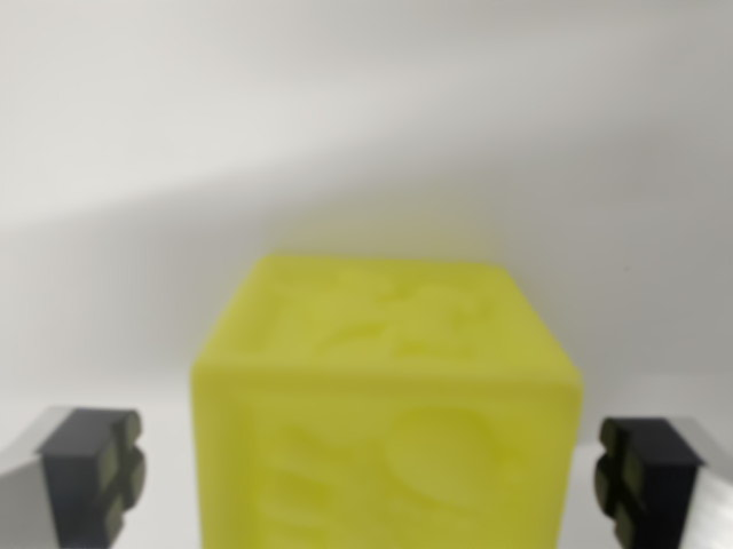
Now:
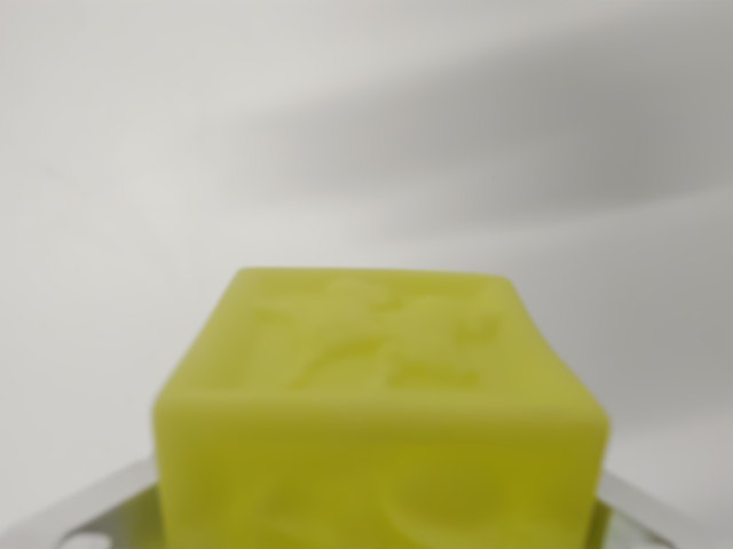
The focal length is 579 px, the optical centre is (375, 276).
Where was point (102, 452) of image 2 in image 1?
out of view
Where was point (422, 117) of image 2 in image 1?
[472, 140]
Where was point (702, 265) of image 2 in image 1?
out of view
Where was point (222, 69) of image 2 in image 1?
[7, 30]
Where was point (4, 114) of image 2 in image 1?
out of view
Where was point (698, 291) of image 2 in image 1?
out of view
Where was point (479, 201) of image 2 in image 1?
[593, 322]
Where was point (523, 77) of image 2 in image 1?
[712, 48]
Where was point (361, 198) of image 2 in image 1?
hidden
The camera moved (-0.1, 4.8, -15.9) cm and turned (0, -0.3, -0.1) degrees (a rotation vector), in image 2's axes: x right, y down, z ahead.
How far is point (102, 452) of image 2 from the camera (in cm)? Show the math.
Same point in image 1: out of view, so can't triangulate
Depth ≈ 33.6 cm
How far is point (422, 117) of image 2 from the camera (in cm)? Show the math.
Same point in image 1: (472, 140)
Lens distortion: small
Corrected for the turn = (472, 140) rotated by (0, 0.3, 0.1) degrees = (475, 140)
Parallax in x = 475 - 422 = 53 px
Pixels from centre = 475 - 375 = 100 px
Depth = (focal length * move right - pixels from centre * move ahead) / parallax = (579 * (-0.1) - 100 * (-15.9)) / 53 = (-57.9 - (-1590)) / 53 = 1532.1 / 53 = 28.9 cm
